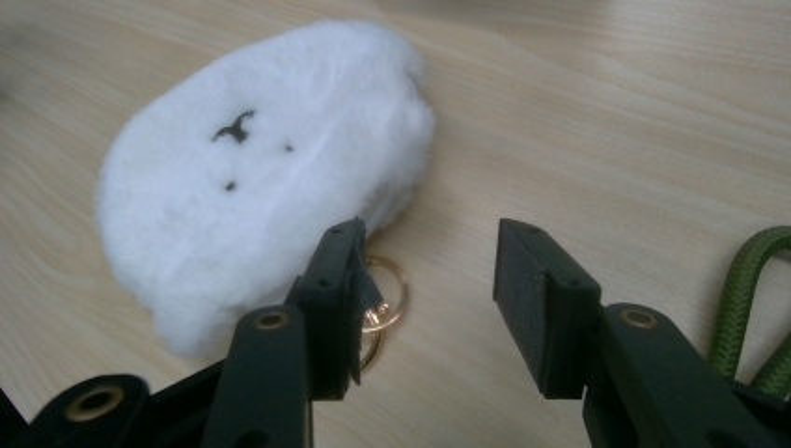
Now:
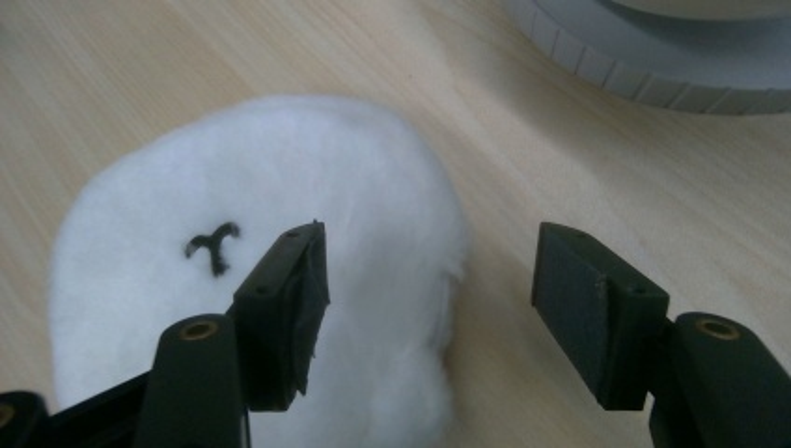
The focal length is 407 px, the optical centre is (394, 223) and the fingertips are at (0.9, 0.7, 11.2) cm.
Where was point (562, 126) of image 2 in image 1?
out of view
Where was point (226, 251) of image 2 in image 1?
[246, 123]
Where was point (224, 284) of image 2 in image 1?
[250, 146]
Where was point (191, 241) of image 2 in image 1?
[217, 133]
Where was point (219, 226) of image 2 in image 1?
[238, 116]
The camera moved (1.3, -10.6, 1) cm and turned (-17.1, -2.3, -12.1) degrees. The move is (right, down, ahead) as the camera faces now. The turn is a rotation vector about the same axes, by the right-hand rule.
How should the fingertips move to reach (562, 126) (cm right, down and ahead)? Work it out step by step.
In image 1: out of view, so can't triangulate
Estimated depth ≈ 14.1 cm
Right of the camera = (x - centre x) * depth / focal length = (562 - 394) * 14.1 / 407 = 5.8 cm
Down from the camera = (y - centre y) * depth / focal length = (126 - 223) * 14.1 / 407 = -3.4 cm
From the fingertips = (right, down, depth) - fingertips = (5.8, -3.4, 14.1) - (0.9, 0.7, 11.2) = (4.9, -4.1, 2.9) cm
Between the fingers? no
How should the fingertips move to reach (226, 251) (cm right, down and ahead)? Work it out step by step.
In image 1: (246, 123)
Lens distortion: small
With the camera's turn undone = (246, 123) rotated by (17.1, 2.3, 12.1) degrees = (286, -50)
Shift in y = -50 - 251 = -301 px
Pixels from centre = -50 - 223 = -273 px
Depth = (focal length * move down - pixels from centre * move ahead) / shift = (407 * (-10.6) - (-273) * 1) / (-301) = (-4314.2 - (-273)) / (-301) = -4041.2 / (-301) = 13.4 cm
Right of the camera = (x - centre x) * depth / focal length = (226 - 394) * 13.4 / 407 = -5.5 cm
Down from the camera = (y - centre y) * depth / focal length = (251 - 223) * 13.4 / 407 = 0.9 cm
From the fingertips = (right, down, depth) - fingertips = (-5.5, 0.9, 13.4) - (0.9, 0.7, 11.2) = (-6.4, 0.2, 2.2) cm
Between the fingers? no
